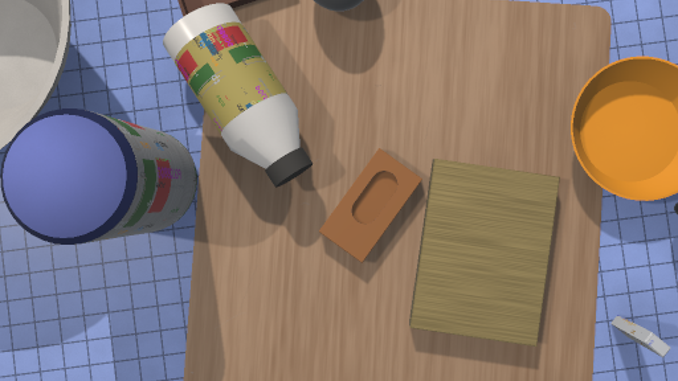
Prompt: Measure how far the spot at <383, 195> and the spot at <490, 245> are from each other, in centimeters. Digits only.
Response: 8.2

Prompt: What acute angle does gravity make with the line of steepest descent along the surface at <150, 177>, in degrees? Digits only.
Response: 0

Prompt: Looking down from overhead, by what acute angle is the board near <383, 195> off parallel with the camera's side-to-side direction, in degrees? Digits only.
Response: 54

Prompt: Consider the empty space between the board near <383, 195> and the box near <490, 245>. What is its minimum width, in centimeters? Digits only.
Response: 0.6

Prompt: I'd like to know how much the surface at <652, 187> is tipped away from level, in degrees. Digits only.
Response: 57

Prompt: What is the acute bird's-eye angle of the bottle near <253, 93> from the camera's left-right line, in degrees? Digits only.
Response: 57

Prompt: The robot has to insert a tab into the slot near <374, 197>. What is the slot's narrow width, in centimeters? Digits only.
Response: 1.9

